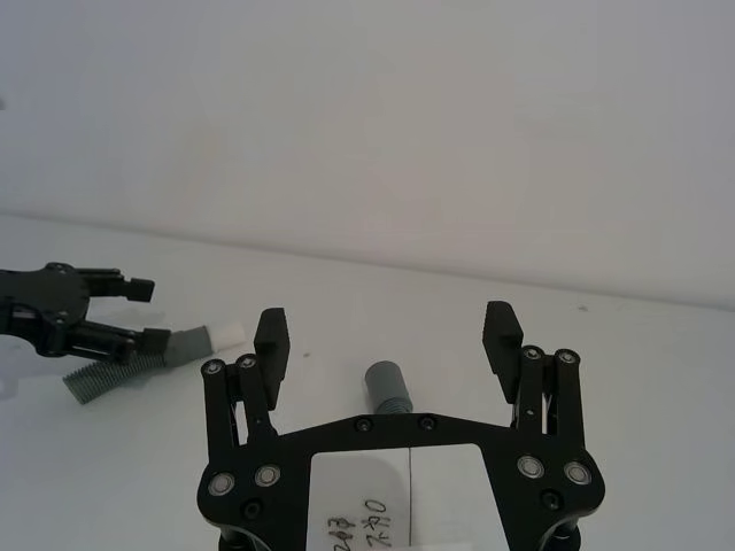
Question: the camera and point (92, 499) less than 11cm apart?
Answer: nope

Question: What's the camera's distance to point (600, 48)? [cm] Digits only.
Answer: 35.3

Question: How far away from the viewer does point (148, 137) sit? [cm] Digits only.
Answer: 46.5

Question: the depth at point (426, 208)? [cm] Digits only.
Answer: 45.7

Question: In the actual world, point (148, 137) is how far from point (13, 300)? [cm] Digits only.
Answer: 26.7

